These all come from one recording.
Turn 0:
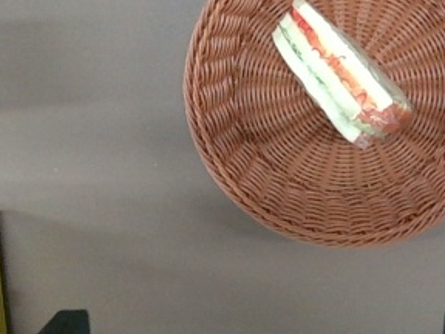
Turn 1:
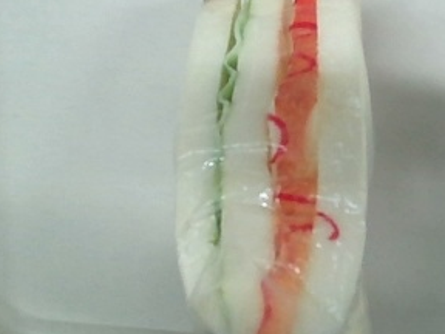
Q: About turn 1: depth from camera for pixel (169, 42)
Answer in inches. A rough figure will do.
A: 10 in
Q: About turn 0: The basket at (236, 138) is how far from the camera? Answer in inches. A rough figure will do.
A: 23 in
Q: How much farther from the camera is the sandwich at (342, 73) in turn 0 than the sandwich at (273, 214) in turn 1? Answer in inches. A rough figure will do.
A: 13 in
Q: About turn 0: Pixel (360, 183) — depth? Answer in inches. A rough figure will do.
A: 23 in
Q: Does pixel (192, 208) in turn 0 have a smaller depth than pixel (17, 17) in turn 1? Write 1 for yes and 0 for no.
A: 0
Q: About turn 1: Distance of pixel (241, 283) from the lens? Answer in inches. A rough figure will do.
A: 5 in
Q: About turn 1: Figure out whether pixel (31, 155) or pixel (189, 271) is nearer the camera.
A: Pixel (189, 271)
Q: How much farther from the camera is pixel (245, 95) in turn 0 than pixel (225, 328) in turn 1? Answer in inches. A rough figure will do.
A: 18 in
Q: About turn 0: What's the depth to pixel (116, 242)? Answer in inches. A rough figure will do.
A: 26 in
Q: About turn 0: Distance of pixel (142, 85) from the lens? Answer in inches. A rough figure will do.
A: 24 in
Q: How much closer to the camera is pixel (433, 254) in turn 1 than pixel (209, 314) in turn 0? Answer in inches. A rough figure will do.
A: 16 in
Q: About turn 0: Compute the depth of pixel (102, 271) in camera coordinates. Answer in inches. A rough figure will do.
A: 26 in
